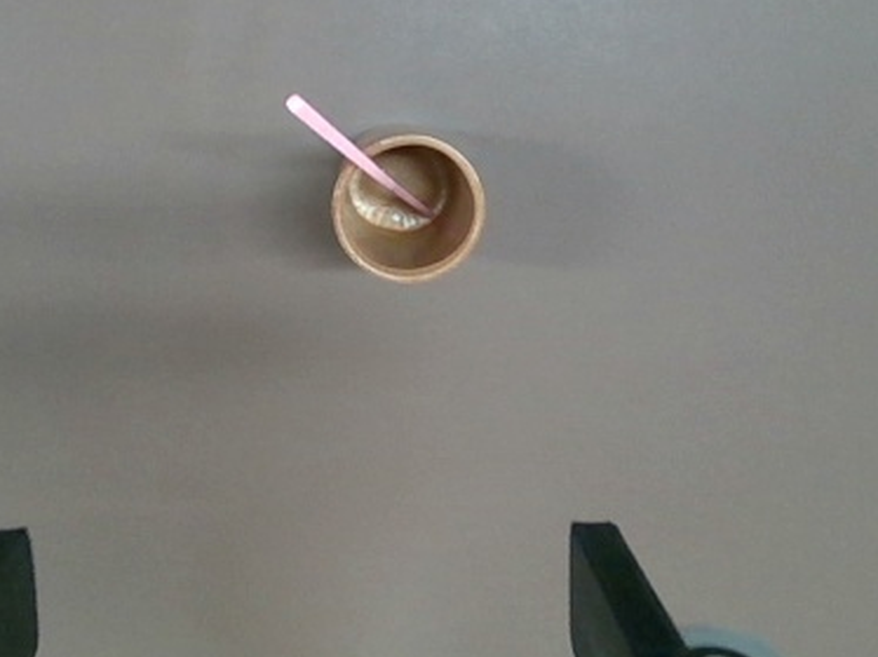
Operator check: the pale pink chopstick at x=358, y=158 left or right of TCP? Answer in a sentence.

Measured against the claw, the pale pink chopstick at x=358, y=158 lies right.

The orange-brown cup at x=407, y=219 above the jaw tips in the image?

Yes.

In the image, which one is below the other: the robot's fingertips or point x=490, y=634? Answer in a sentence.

Point x=490, y=634 appears below the robot's fingertips in the image.

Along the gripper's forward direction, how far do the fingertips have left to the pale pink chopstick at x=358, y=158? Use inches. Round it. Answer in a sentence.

The approach depth from the fingertips to the pale pink chopstick at x=358, y=158 is about 13 inches.

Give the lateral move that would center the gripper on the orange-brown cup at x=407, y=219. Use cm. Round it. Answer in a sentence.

The TCP must translate sideways to align with the orange-brown cup at x=407, y=219, by 4 centimetres to the right.

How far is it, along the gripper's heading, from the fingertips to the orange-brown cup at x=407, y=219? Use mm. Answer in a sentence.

To be level with the orange-brown cup at x=407, y=219, the gripper must still advance 437 millimetres.

